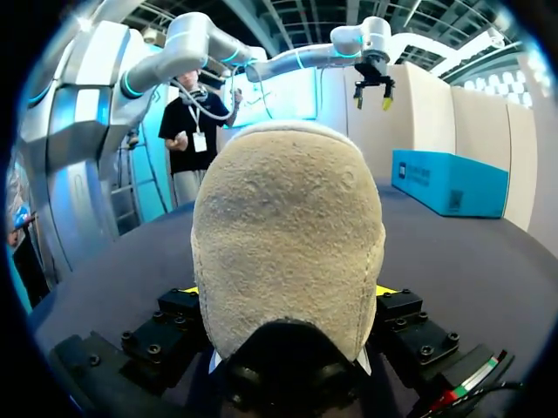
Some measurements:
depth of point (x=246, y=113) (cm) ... 170
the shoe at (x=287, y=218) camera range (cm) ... 5
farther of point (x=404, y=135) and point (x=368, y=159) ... point (x=368, y=159)
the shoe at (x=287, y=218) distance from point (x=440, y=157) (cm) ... 44
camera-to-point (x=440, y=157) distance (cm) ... 30
